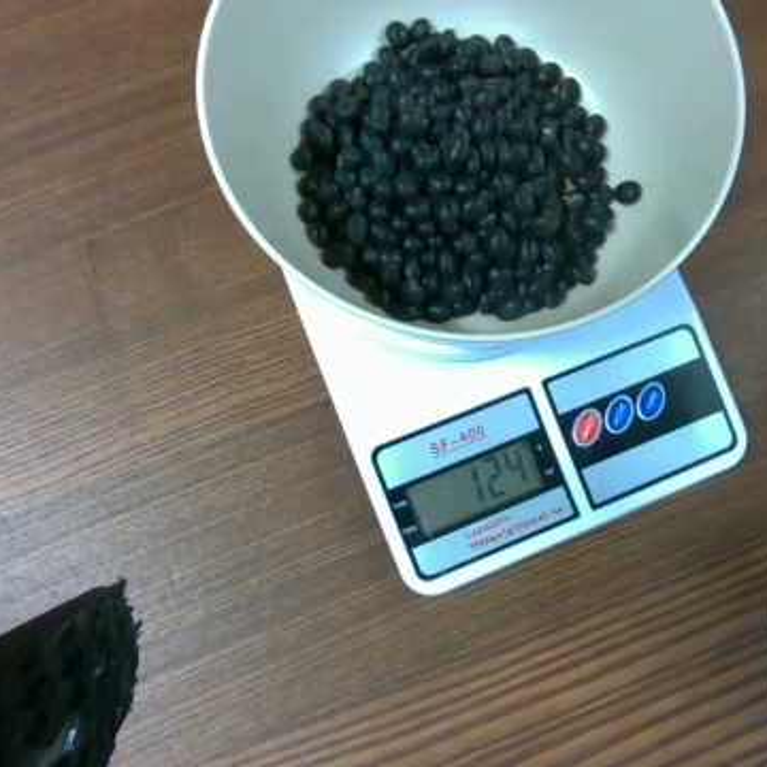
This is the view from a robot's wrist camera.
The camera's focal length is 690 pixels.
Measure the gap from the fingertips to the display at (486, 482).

0.176 metres

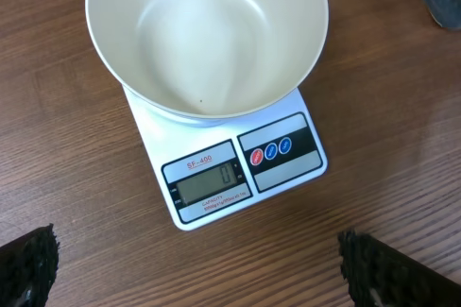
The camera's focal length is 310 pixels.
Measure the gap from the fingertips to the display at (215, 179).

0.176 metres

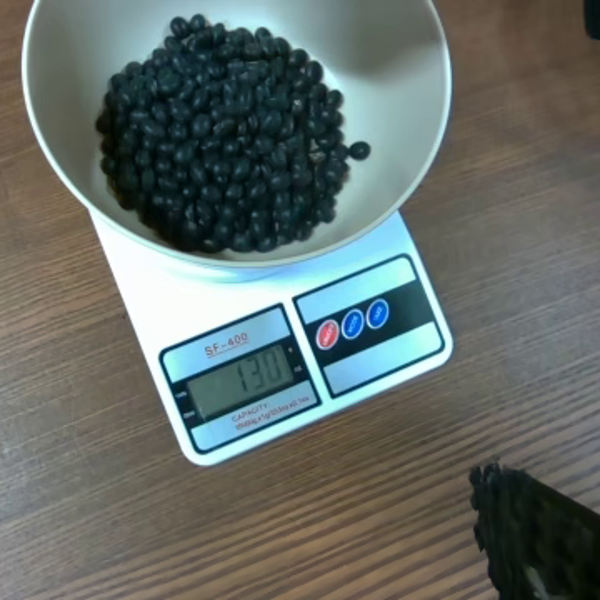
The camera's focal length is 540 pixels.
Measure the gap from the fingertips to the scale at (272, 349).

0.180 metres

